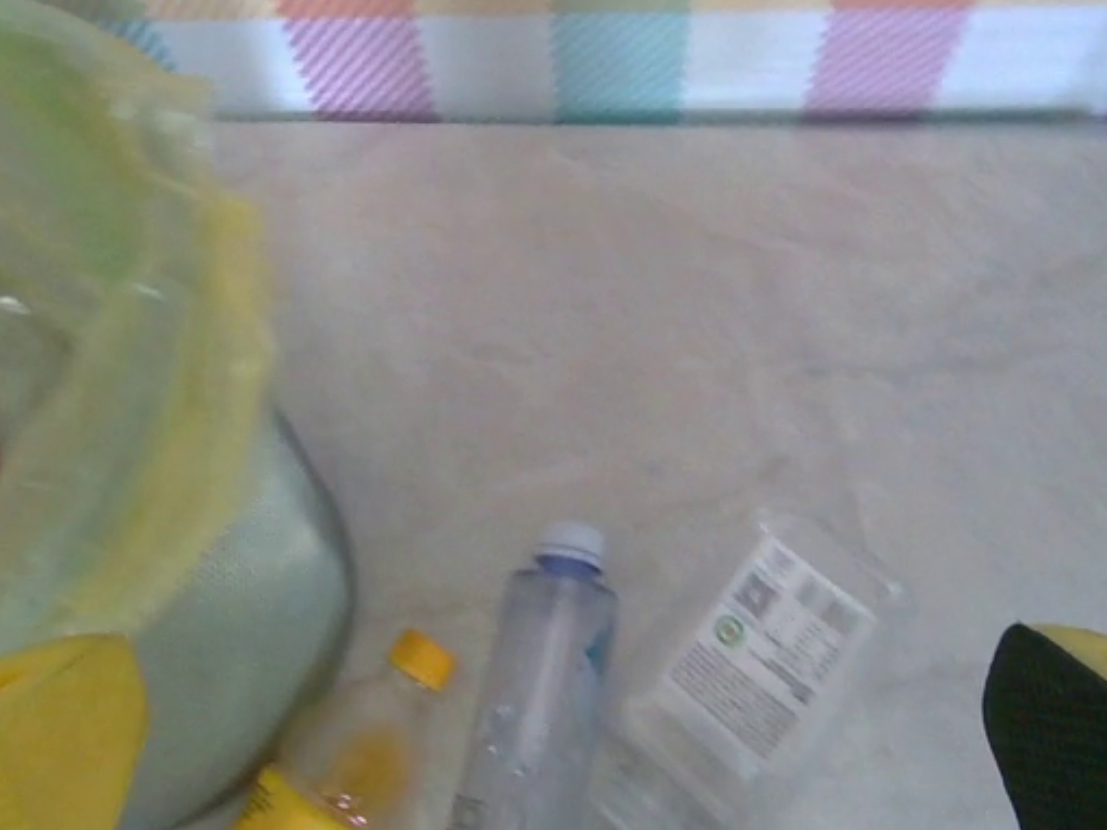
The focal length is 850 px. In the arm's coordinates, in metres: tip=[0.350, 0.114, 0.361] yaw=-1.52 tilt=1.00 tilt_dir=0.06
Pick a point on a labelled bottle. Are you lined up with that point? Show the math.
Labelled bottle: at (521, 800)
Where the gripper would land, going straight down: (574, 818)
Offset right in the image ~ -0.022 m
Offset up in the image ~ 0.006 m
Image right, in the arm's axes = (cos(yaw), sin(yaw)) = (cos(-1.52), sin(-1.52)) = (0.051, -0.999)
Image up, in the arm's axes = (-sin(yaw), cos(yaw)) = (0.999, 0.051)
Move = offset right * image right + offset up * image up = -0.022 * (0.051, -0.999) + 0.006 * (0.999, 0.051) = (0.005, 0.022) m
Goal = tip + move = (0.350, 0.114) + (0.005, 0.022) = (0.355, 0.136) m
Distance to move = sqrt(0.005**2 + 0.022**2) = 0.023 m
Lined up (within 0.02 m)? 0.023 >= 0.02, so no
